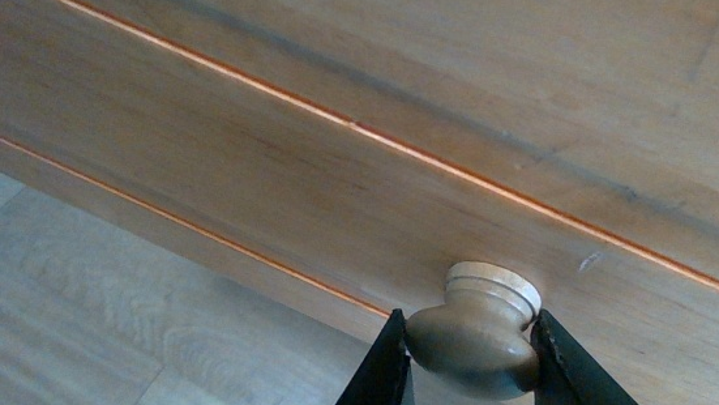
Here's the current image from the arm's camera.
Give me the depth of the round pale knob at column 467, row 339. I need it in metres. Roughly 0.082 m from the viewpoint.
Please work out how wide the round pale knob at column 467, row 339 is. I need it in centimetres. roughly 1.9 cm
